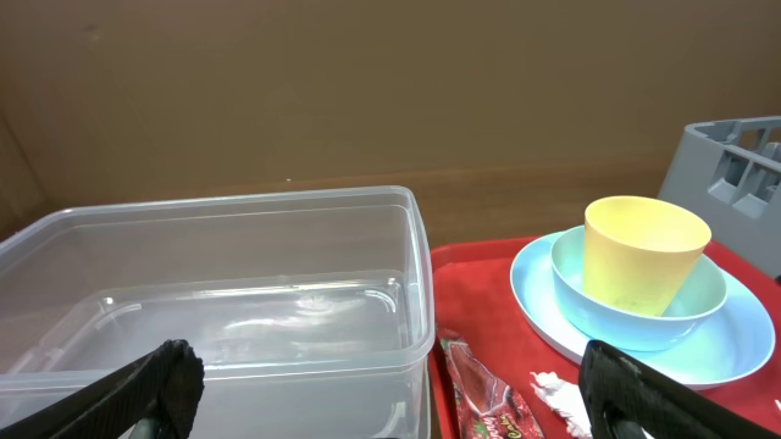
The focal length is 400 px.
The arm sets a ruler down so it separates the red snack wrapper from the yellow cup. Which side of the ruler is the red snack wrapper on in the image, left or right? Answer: left
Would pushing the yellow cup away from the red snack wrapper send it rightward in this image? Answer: yes
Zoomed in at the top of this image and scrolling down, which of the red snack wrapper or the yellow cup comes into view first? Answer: the yellow cup
